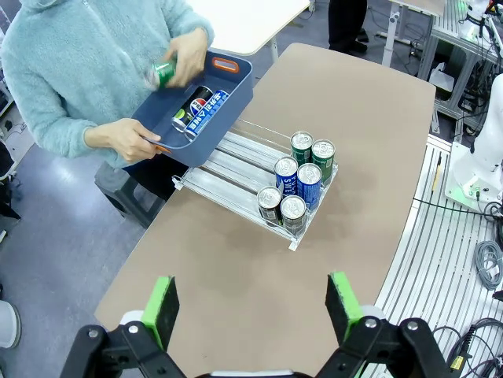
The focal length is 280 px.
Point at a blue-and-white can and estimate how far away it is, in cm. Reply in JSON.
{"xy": [198, 124], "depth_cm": 61.6}
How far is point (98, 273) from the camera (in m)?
1.63
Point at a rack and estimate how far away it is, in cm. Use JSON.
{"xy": [238, 168], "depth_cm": 77.7}
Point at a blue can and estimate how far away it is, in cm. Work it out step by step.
Position in the image: (285, 167)
Edges: (276, 176), (296, 176)
Apparent size = 296 - 276 = 20 px
Real size ≈ 4.3 cm
Distance = focal length * real size / apparent size = 280 * 4.3 / 20 = 60.2 cm
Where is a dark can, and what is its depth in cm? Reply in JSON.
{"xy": [203, 94], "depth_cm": 64.7}
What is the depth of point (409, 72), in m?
2.12
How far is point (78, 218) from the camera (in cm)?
186.3
